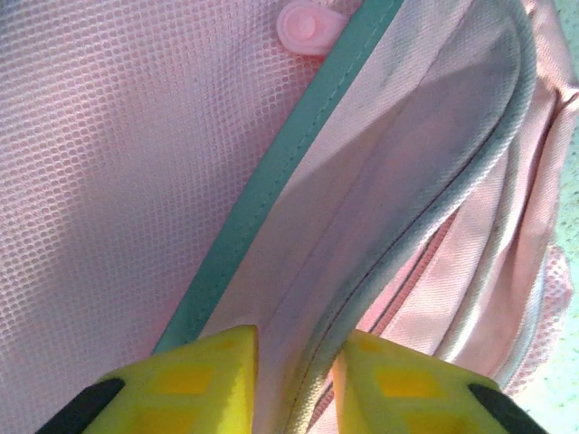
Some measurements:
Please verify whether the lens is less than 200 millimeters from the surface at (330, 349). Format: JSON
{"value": true}
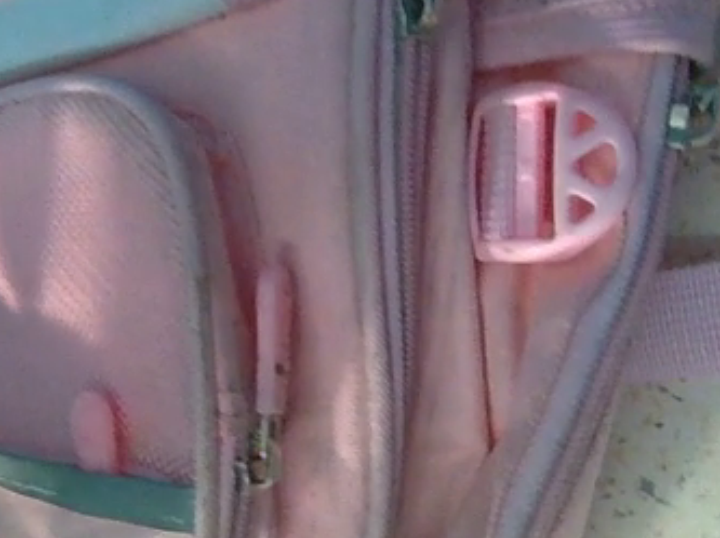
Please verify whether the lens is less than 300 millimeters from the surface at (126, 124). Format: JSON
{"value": true}
